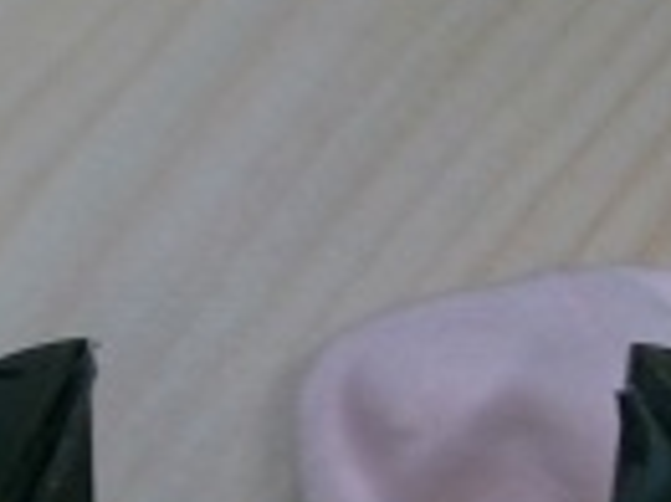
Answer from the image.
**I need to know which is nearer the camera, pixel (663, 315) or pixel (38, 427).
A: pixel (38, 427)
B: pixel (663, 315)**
A: pixel (38, 427)

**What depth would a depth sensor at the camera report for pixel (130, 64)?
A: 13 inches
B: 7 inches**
B: 7 inches

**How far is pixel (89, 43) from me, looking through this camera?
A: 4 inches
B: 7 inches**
B: 7 inches

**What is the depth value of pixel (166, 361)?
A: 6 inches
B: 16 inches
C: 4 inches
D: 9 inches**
A: 6 inches

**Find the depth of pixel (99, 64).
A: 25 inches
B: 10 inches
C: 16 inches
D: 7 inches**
D: 7 inches

